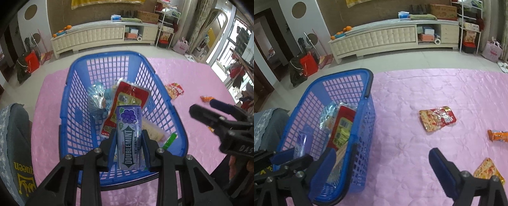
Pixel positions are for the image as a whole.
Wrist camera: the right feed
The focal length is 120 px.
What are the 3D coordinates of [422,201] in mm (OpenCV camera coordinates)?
(79, 182, 164)

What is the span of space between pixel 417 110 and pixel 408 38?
51.67 inches

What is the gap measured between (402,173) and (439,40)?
5.150 ft

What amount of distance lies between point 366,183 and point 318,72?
1.795 m

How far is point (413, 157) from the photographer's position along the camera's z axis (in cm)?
22.9

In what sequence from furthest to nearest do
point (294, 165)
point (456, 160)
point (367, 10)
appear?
point (367, 10)
point (456, 160)
point (294, 165)

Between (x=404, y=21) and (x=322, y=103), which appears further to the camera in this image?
(x=404, y=21)

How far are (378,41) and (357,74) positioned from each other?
1309 millimetres

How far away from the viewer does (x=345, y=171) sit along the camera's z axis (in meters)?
0.126

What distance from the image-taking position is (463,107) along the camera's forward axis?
280 mm

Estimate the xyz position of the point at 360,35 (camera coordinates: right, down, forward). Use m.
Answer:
(-0.247, -0.820, 1.304)

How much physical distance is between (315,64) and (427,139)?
6.159 ft

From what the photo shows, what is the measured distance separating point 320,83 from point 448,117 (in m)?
0.335

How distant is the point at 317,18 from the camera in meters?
1.314

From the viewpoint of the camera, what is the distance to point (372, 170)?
228 mm

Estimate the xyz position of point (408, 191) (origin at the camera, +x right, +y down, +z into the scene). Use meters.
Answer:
(0.054, 0.166, 0.185)

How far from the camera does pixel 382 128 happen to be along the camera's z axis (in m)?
0.293

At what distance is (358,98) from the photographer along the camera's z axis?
0.301 m

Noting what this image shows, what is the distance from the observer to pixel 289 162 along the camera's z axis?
11.0 cm

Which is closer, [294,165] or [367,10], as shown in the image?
[294,165]

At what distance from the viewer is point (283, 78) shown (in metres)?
2.066

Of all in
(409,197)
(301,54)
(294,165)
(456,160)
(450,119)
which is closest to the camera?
(294,165)
